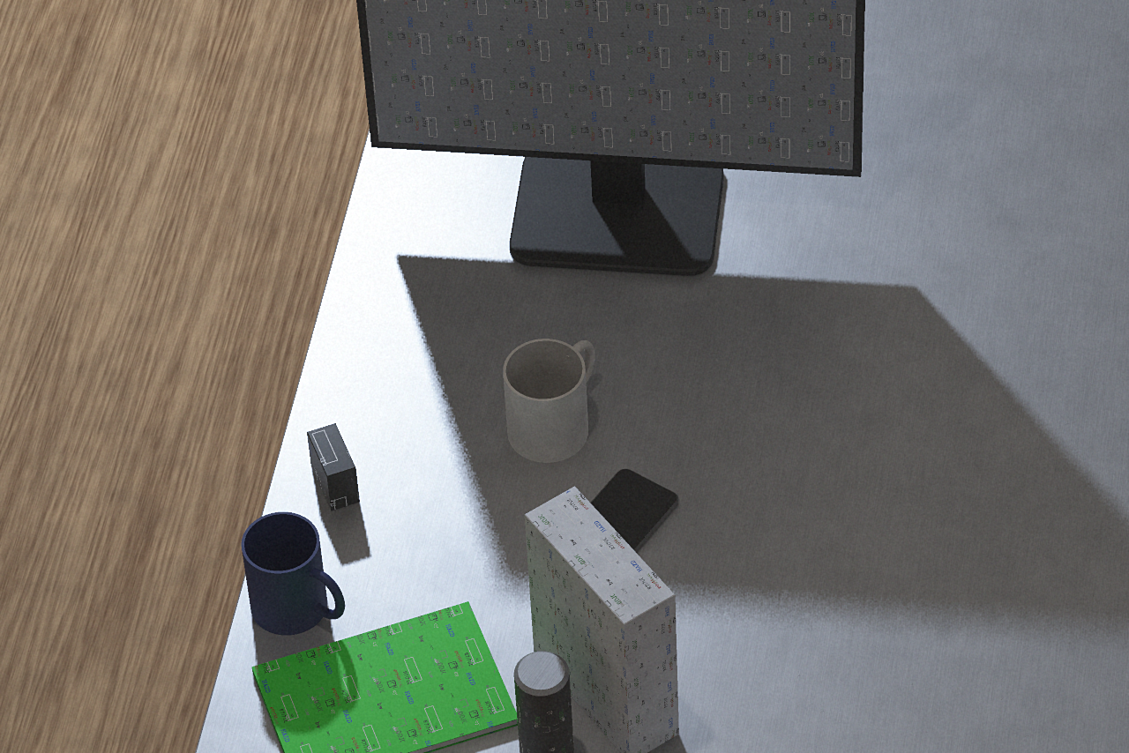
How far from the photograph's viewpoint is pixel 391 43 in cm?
458.8

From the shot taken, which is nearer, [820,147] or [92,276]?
[820,147]

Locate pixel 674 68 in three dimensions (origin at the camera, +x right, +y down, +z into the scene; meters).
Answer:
(0.114, -0.320, 4.567)

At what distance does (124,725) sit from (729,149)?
3.516 feet

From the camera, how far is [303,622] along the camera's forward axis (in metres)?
4.390

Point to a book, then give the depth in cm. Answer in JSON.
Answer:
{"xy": [389, 689], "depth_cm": 433.8}

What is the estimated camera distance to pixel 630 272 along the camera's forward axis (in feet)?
15.414

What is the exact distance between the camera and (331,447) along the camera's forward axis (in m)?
4.482

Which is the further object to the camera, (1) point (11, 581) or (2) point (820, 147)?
(1) point (11, 581)

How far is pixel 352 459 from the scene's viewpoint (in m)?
4.544

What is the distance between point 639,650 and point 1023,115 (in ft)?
3.168

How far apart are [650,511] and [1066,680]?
0.461 meters

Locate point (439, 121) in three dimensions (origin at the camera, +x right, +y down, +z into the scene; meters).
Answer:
(-0.132, -0.271, 4.670)

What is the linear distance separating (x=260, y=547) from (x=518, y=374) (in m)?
0.337

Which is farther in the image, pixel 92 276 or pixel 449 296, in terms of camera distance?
pixel 92 276

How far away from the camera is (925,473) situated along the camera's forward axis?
4.504 metres

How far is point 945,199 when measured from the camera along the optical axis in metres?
4.750

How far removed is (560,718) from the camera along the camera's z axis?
13.830 ft
